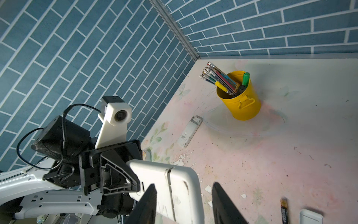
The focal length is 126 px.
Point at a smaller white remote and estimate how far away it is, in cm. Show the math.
Location: (188, 131)
Endpoints: (180, 146), (198, 116)
Size in the image = sqrt((198 - 180)^2 + (146 - 116)^2) = 35 px
Real size ≈ 14.0 cm
Distance = focal length * real size / size in the image = 126 * 14.0 / 35 = 50.4 cm
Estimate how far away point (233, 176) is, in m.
0.353
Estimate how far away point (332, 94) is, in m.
0.298
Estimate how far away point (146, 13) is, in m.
0.622
